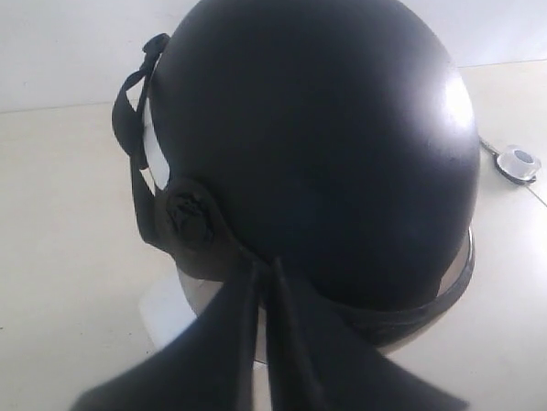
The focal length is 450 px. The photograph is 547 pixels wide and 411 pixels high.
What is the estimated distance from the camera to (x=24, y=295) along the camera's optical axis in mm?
505

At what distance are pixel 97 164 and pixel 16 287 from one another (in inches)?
8.23

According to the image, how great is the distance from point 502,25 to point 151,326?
1069mm

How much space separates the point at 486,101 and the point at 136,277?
89.7 centimetres

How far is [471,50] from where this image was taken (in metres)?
1.12

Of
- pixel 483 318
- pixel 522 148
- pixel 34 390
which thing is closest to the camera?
pixel 34 390

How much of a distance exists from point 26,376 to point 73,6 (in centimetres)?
45.3

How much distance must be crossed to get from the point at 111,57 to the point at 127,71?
0.121 feet

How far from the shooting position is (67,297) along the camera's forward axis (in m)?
0.52

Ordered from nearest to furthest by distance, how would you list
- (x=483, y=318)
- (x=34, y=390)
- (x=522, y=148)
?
(x=34, y=390) < (x=483, y=318) < (x=522, y=148)

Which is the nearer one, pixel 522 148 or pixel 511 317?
pixel 511 317

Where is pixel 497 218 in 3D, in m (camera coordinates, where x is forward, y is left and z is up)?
(0.789, -0.387, -0.022)

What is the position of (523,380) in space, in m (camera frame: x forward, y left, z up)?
(0.593, -0.319, -0.222)

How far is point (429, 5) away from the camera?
0.91 m

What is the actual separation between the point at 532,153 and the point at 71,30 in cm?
89.6

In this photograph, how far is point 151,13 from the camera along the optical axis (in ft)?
2.13

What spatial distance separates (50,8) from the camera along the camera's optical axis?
0.58 meters

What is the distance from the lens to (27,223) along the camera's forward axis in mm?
563

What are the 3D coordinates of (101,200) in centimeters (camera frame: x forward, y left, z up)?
(61.2, 23.4, 0.7)

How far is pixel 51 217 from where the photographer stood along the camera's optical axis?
57.7 centimetres

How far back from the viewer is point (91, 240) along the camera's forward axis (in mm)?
569

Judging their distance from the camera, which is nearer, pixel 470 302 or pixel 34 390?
pixel 34 390

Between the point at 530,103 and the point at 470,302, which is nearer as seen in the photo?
the point at 470,302
